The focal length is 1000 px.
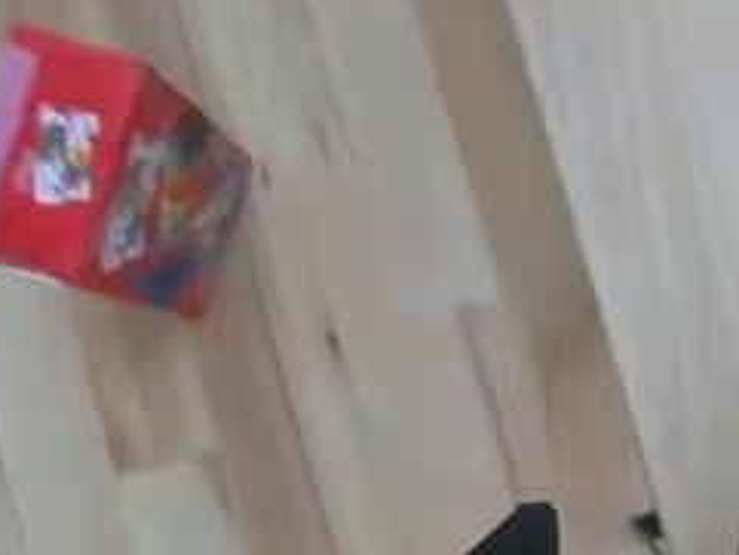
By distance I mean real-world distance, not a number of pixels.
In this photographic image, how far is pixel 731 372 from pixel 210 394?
24.1 cm

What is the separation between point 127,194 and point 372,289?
0.122 meters

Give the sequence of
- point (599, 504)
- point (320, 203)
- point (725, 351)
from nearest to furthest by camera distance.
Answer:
point (725, 351) < point (599, 504) < point (320, 203)

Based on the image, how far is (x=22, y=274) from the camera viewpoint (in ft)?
1.492

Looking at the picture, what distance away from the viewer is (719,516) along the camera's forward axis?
252mm

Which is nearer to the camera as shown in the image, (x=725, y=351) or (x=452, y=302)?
(x=725, y=351)

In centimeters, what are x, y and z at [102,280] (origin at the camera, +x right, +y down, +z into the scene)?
(-8.2, 0.2, 33.9)

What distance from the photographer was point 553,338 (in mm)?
413

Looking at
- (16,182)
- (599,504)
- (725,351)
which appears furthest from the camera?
(599,504)

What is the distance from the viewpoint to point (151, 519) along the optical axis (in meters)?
0.431

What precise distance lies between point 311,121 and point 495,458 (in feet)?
0.535

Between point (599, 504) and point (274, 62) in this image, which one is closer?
point (599, 504)

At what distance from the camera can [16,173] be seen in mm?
328

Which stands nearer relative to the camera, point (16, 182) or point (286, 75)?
point (16, 182)

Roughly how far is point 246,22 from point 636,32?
0.221 metres

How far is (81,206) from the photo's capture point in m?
0.324

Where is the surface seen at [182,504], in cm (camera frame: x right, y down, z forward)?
(-7.6, 9.6, 43.0)

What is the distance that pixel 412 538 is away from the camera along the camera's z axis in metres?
0.412

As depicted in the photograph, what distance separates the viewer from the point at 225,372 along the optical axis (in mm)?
435

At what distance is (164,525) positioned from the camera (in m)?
0.430

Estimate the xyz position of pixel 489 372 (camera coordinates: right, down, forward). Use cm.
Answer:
(5.1, 4.0, 41.6)

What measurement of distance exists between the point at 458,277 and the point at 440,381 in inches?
1.76
